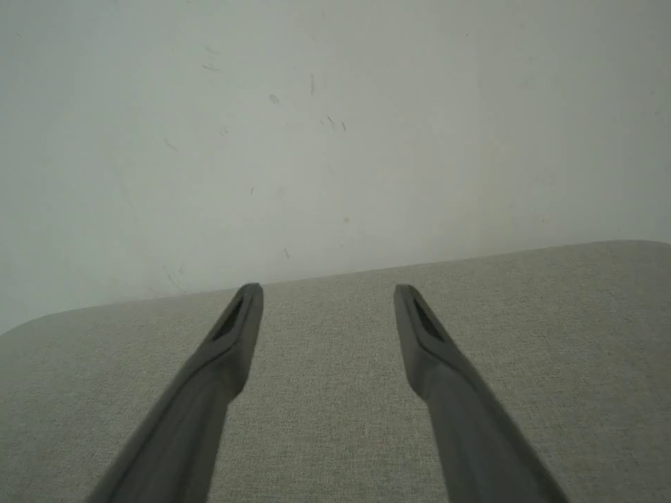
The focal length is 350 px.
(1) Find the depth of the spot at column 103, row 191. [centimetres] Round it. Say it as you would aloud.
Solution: Sixty-four centimetres.
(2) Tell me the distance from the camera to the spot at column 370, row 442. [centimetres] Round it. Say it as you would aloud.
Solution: Twenty-three centimetres.
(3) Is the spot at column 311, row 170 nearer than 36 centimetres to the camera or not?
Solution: No.
